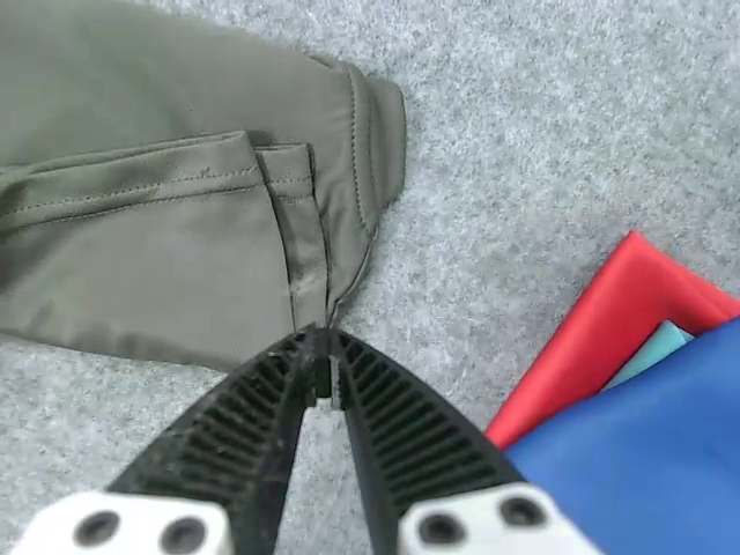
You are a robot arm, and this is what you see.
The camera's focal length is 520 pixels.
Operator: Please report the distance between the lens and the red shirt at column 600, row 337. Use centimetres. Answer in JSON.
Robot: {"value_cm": 21.8}
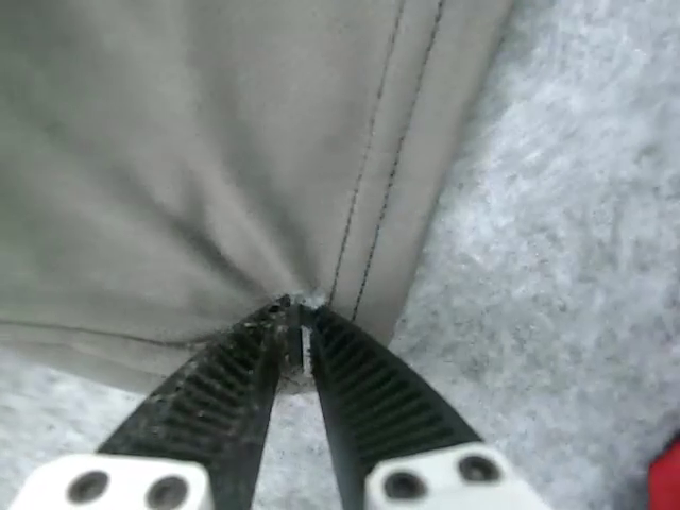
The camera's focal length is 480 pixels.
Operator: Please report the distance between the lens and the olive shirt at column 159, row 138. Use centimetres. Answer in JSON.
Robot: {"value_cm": 11.1}
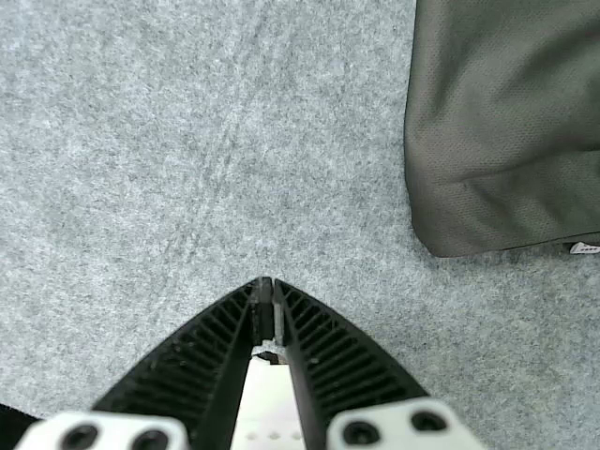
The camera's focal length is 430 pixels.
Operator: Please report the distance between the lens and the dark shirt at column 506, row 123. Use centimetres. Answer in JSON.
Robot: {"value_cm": 21.2}
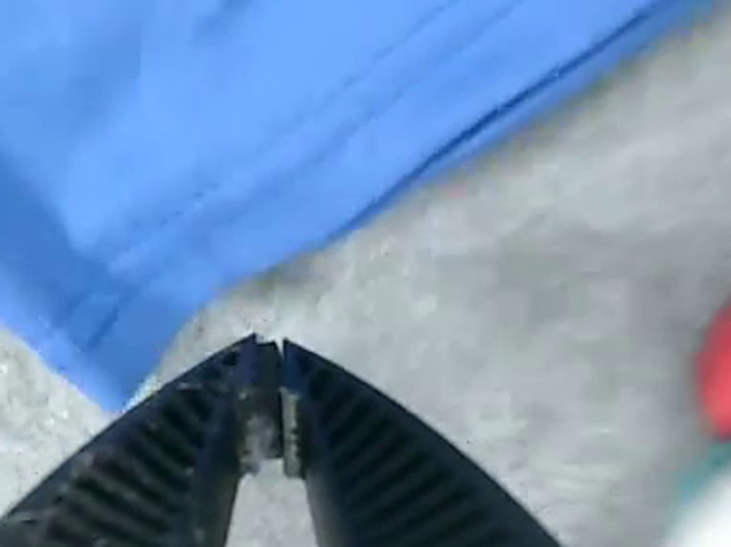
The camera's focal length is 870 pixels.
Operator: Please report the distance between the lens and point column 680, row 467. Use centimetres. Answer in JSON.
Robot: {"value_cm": 19.0}
